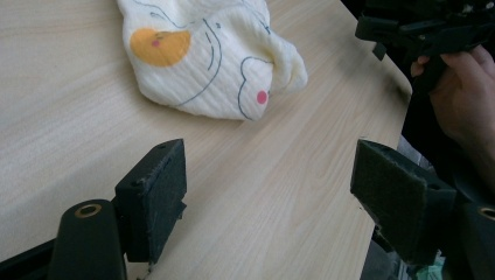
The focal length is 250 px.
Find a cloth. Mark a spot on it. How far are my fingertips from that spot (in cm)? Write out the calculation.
Where the fingertips would meet: pixel (269, 156), depth ≈ 11.4 cm
Cloth: pixel (211, 61), depth ≈ 14.9 cm
Forward = object depth - fingertip depth = 14.9 - 11.4 = 3.5 cm
Right of the fingertips ≈ -3.1 cm
Down from the fingertips ≈ -5.4 cm
Total distance = √(forward² + right² + down²) = √(3.5² + (-3.1)² + (-5.4)²) = 7.1 cm
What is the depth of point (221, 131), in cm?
17.9
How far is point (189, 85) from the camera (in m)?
0.149
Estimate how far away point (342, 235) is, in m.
0.198
